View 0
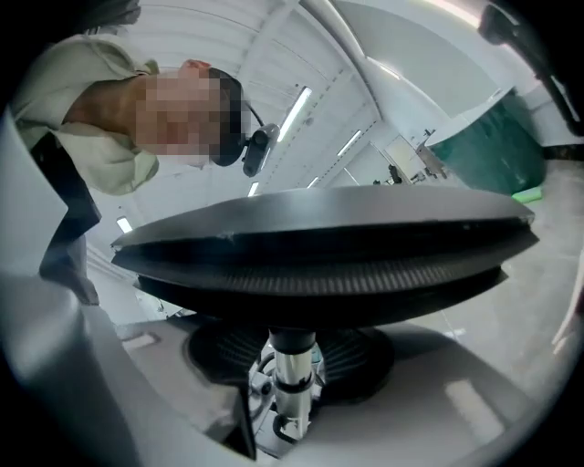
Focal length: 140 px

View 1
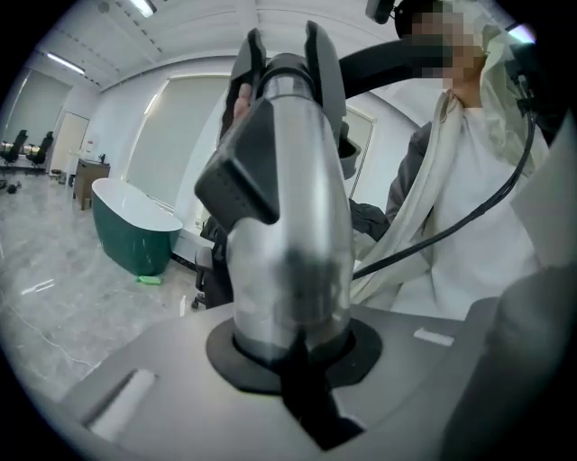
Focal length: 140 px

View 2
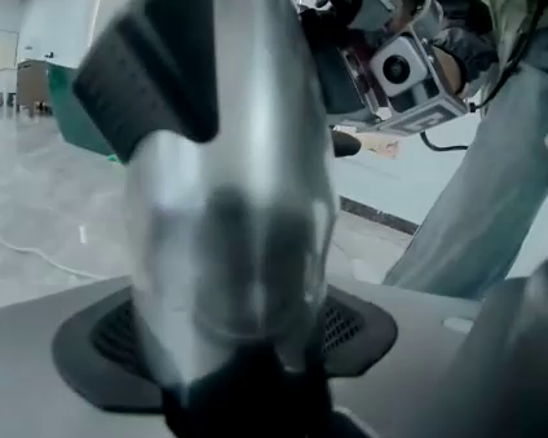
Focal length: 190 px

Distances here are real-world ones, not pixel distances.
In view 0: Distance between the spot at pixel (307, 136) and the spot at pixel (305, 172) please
1.85 m

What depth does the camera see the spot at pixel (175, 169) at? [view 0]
1.94 m

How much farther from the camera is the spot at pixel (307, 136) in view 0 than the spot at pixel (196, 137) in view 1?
2.01 m

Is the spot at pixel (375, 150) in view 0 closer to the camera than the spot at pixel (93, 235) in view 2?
no

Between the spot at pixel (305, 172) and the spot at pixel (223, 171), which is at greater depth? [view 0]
the spot at pixel (305, 172)

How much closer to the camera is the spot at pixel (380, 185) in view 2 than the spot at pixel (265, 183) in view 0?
2.98 m

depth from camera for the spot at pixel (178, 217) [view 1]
1.30 m

